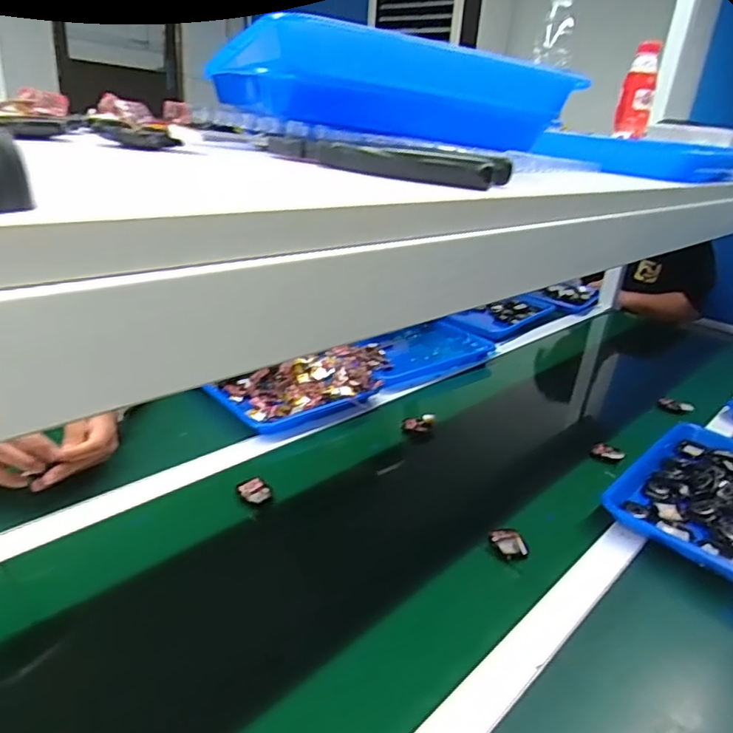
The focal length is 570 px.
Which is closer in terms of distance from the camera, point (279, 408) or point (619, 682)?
point (619, 682)

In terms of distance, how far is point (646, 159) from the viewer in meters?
0.534

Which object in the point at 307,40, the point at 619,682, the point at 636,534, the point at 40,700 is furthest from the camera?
the point at 40,700

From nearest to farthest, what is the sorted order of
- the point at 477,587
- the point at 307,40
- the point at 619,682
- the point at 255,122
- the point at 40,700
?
1. the point at 307,40
2. the point at 255,122
3. the point at 619,682
4. the point at 477,587
5. the point at 40,700

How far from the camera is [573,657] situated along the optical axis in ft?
1.758

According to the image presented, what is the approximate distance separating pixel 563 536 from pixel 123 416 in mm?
591

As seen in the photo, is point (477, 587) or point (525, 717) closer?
point (525, 717)

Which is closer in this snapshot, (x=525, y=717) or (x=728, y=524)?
(x=525, y=717)

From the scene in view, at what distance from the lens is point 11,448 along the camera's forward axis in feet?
2.017

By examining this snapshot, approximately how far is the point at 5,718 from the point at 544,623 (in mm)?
771

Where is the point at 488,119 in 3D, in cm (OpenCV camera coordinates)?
(9.6, -19.3, 44.8)

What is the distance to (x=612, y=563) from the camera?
2.382ft

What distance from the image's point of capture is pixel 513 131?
1.485 feet

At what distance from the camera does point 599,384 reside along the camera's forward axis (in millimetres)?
1880

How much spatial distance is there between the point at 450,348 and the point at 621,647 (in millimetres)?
727

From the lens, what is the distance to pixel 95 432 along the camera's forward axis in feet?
2.295

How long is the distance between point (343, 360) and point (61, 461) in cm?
49.5

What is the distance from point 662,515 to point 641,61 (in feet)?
2.890

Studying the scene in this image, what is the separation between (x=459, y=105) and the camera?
44.3 cm

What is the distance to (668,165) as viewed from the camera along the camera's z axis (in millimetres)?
529

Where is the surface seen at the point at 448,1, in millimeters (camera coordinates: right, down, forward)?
(291, -1291, 2027)

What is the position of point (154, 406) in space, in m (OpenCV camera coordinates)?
(-0.312, 0.058, 0.842)

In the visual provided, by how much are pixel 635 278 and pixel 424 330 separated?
983mm
